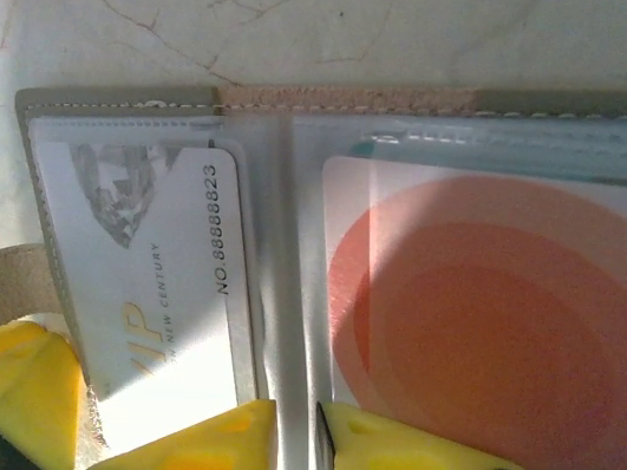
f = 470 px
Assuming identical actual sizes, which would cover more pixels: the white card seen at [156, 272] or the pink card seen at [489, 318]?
The pink card.
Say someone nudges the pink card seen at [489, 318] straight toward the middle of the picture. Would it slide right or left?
Left.
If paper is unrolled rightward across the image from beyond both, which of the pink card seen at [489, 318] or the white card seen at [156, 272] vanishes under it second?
The pink card.
